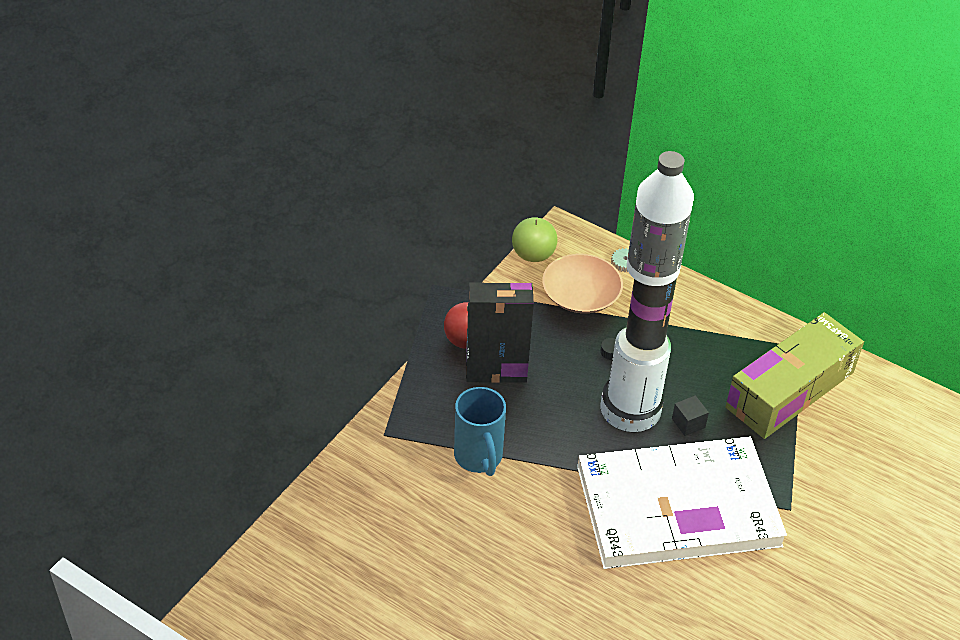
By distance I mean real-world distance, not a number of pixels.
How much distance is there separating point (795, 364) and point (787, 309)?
0.565 metres

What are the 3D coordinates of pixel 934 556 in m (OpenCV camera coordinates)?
(0.589, 0.306, 1.863)

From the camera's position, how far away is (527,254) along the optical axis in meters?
2.173

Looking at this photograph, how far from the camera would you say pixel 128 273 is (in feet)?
9.969

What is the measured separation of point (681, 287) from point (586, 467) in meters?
0.403

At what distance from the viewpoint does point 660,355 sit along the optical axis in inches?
74.31

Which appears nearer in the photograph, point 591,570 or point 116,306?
point 591,570

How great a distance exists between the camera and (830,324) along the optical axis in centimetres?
204.1

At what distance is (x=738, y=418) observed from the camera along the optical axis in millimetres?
2007

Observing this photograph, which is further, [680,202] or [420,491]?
[420,491]

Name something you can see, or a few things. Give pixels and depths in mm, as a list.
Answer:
- bottle (660, 223): 1709 mm
- box (793, 375): 1973 mm

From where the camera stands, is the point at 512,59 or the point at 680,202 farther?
the point at 512,59

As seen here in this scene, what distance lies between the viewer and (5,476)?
2.670 meters

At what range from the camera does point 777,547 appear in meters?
1.861

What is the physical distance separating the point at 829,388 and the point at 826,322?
3.69 inches

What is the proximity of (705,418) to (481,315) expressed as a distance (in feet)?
1.119

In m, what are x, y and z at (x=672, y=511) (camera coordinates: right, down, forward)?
(0.249, 0.248, 1.862)

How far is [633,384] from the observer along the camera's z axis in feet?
6.268
